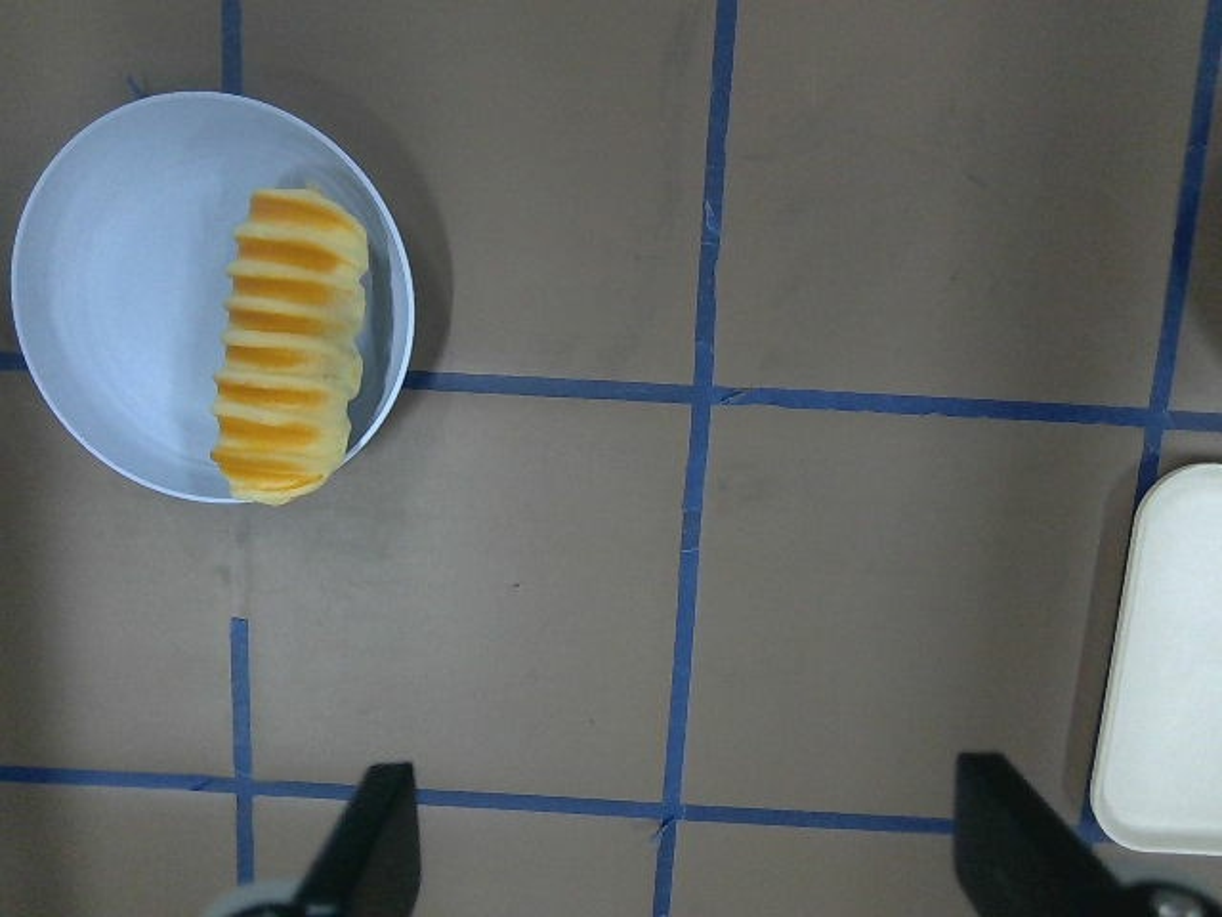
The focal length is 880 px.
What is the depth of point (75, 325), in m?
0.452
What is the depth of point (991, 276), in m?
0.451
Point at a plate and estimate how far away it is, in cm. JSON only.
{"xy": [1156, 788], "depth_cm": 49.6}
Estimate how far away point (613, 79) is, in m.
0.437
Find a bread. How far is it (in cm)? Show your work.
Location: (291, 377)
Endpoints: (275, 502), (309, 189)
Span in pixels = √((309 − 275)² + (502 − 189)²) = 315 px
Actual span ≈ 14.9 cm
Depth = focal length × actual span ÷ span in pixels = 880 × 14.9 ÷ 315 = 41.6 cm
